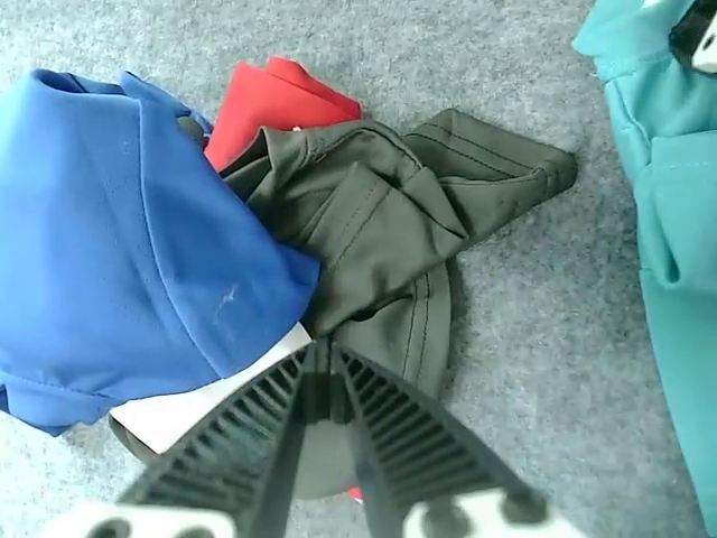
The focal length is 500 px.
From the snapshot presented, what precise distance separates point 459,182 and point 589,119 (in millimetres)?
67

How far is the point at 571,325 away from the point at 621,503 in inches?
2.89

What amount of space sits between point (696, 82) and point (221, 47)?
0.253 meters

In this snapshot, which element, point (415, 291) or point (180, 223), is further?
point (415, 291)

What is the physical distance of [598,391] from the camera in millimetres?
214

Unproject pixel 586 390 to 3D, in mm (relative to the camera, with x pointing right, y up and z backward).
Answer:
(97, -51, -215)

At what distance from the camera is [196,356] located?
0.188 meters

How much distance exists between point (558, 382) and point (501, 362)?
25 millimetres

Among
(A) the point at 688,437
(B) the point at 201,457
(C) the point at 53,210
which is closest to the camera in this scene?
(B) the point at 201,457

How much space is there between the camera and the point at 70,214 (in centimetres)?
17.5

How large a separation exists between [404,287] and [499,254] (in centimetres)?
4.7

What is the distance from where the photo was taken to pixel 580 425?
21.4cm

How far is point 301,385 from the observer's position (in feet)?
0.379

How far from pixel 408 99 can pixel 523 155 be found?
0.222ft

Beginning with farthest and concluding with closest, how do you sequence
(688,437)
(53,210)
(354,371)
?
(688,437), (53,210), (354,371)

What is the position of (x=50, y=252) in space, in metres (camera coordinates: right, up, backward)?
(-0.107, 0.006, -0.178)

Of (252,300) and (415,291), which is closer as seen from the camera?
(252,300)

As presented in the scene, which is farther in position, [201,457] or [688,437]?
[688,437]

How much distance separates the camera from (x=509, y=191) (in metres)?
0.212

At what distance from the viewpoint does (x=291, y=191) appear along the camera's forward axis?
8.67 inches

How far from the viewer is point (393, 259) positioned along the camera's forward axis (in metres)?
0.219

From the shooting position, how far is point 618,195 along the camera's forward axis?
0.721 feet

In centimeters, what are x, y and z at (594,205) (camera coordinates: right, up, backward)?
(10.4, 2.8, -22.3)
